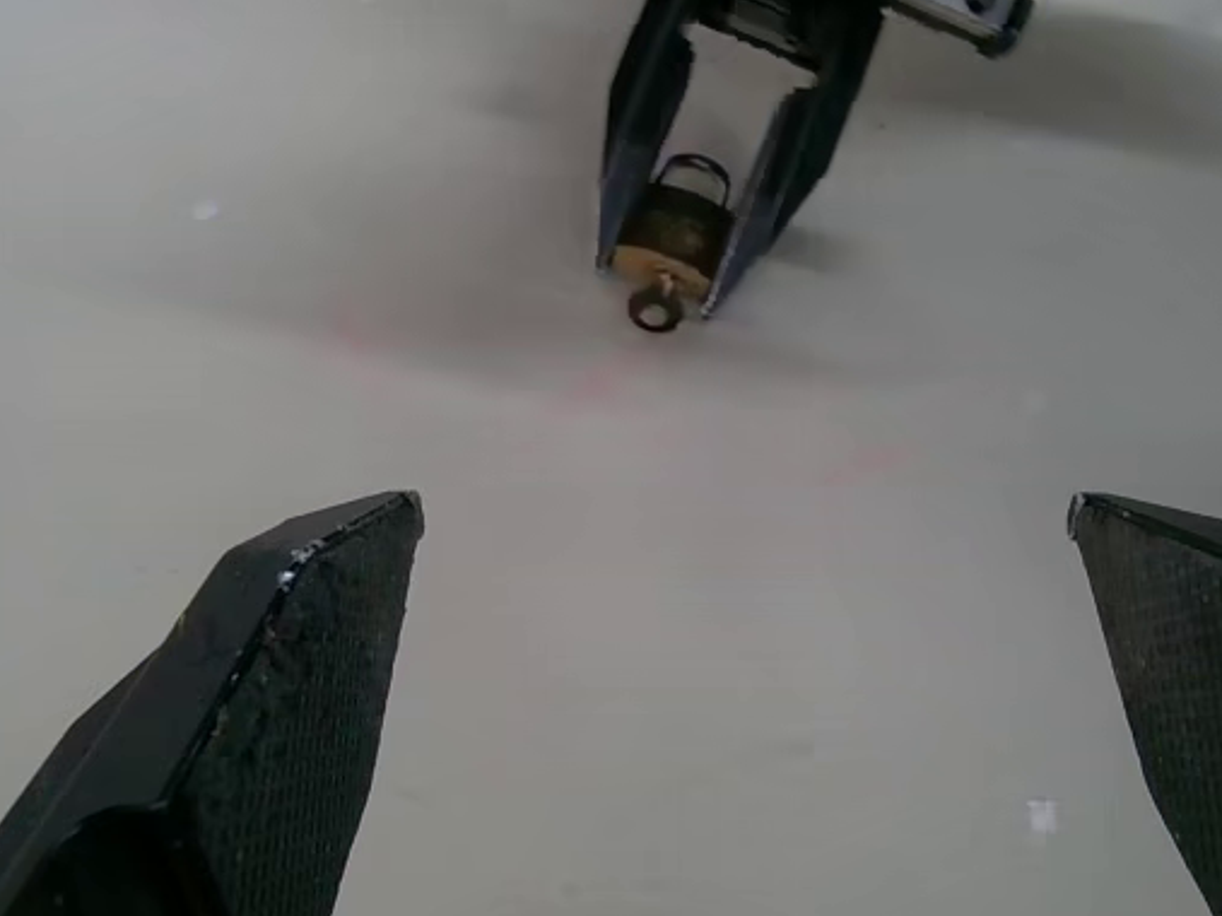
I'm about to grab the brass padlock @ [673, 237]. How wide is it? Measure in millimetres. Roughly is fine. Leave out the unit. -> 21
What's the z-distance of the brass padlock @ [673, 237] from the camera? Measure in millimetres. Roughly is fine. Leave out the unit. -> 202
